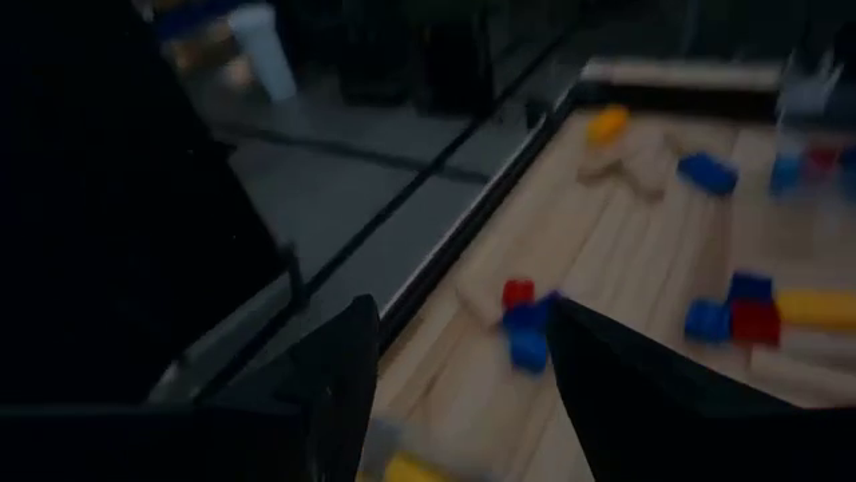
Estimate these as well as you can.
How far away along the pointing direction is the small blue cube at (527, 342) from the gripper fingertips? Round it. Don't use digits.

twenty-five centimetres

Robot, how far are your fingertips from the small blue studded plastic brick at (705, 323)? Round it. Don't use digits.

thirty-seven centimetres

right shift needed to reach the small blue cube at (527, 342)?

yes

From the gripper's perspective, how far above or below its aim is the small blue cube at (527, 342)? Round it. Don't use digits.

seventeen centimetres down

